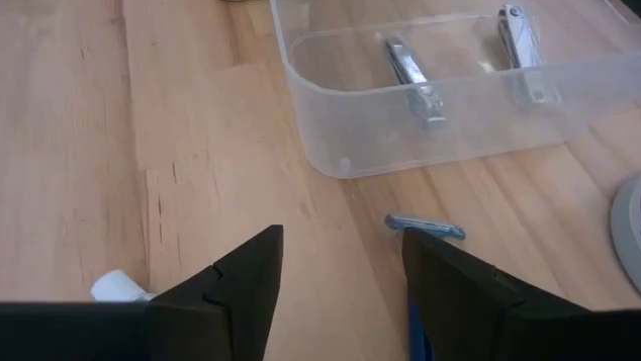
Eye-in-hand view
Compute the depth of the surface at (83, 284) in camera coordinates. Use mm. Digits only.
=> 163
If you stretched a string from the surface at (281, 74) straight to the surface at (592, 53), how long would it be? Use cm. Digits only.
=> 22.8
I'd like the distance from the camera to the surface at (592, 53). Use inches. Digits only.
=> 9.5
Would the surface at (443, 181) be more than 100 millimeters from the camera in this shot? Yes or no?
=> yes
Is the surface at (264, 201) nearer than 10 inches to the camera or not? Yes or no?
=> yes
